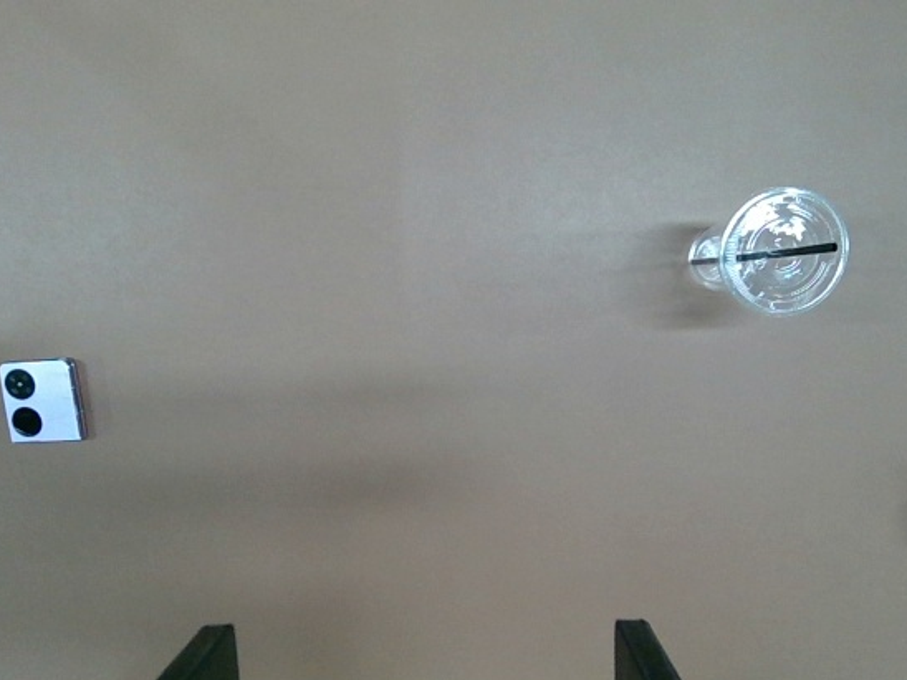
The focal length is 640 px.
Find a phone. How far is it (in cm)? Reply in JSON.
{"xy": [40, 389], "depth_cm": 65.4}
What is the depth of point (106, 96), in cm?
61.4
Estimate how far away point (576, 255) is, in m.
0.626
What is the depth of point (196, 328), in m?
0.653
